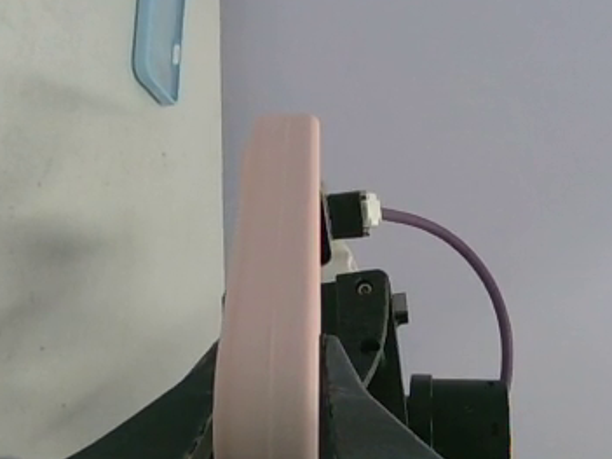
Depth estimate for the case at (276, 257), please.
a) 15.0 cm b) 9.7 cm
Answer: b)
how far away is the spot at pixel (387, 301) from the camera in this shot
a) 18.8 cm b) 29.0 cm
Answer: b)
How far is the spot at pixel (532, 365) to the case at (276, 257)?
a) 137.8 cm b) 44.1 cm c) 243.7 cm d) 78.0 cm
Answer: d)
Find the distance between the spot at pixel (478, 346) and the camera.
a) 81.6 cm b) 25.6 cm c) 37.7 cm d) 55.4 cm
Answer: a)
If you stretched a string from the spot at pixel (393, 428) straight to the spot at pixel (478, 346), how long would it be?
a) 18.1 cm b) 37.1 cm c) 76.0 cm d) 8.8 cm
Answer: c)
